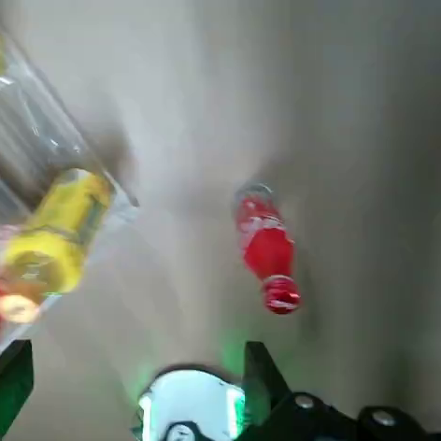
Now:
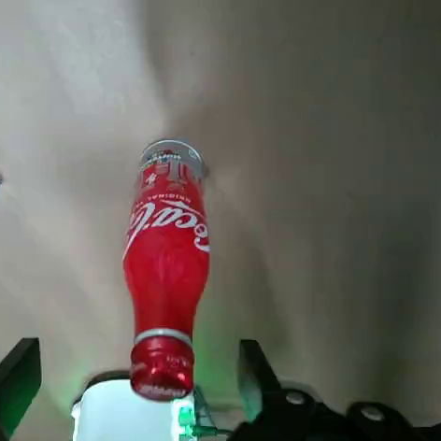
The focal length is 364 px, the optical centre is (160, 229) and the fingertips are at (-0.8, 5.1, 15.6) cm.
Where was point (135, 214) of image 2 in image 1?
[247, 223]
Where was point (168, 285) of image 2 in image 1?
[277, 256]
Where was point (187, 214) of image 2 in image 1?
[279, 223]
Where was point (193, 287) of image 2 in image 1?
[289, 259]
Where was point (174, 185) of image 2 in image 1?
[267, 208]
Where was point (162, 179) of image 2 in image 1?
[259, 205]
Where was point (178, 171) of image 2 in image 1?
[267, 201]
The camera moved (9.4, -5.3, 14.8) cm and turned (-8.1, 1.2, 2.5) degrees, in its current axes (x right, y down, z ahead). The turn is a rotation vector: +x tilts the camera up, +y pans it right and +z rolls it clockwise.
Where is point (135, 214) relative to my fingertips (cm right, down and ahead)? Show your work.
Same point in image 1: (247, 223)
Lens distortion: small
Corrected for the turn = (247, 223) rotated by (8.1, -1.2, -2.5) degrees = (239, 168)
Disparity in x = 239 − 135 = 104 px
Pixels from centre = 239 − 160 = 79 px
Depth = (focal length × move right − pixels from centre × move ahead) / disparity = (364 × 9.4 − 79 × 14.8) / 104 = (3421.6 − 1169.2) / 104 = 2252.4 / 104 = 21.7 cm
Right of the camera = (x − centre x) × depth / focal length = (135 − 160) × 21.7 / 364 = -1.5 cm
Down from the camera = (y − centre y) × depth / focal length = (214 − 229) × 21.7 / 364 = -0.9 cm
Offset = (right, down, depth) − fingertips = (-1.5, -0.9, 21.7) − (-0.8, 5.1, 15.6) = (-0.7, -6.0, 6.1) cm
Between the fingers? no
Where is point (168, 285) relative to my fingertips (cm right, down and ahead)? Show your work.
Same point in image 1: (277, 256)
Lens distortion: small
Corrected for the turn = (277, 256) rotated by (8.1, -1.2, -2.5) degrees = (269, 200)
Disparity in x = 269 − 168 = 101 px
Pixels from centre = 269 − 160 = 109 px
Depth = (focal length × move right − pixels from centre × move ahead) / disparity = (364 × 9.4 − 109 × 14.8) / 101 = (3421.6 − 1613.2) / 101 = 1808.4 / 101 = 17.9 cm
Right of the camera = (x − centre x) × depth / focal length = (168 − 160) × 17.9 / 364 = 0.4 cm
Down from the camera = (y − centre y) × depth / focal length = (285 − 229) × 17.9 / 364 = 2.8 cm
Offset = (right, down, depth) − fingertips = (0.4, 2.8, 17.9) − (-0.8, 5.1, 15.6) = (1.2, -2.3, 2.3) cm
Between the fingers? no
